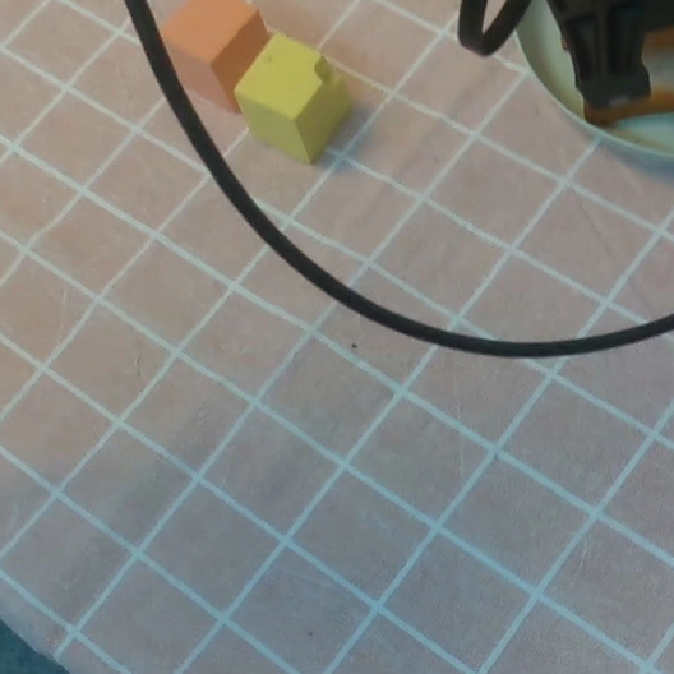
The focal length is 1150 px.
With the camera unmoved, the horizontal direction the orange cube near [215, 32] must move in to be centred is right.
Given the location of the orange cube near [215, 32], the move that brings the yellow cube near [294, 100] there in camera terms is 3.8 centimeters left, 3.7 centimeters up and 2.0 centimeters forward.
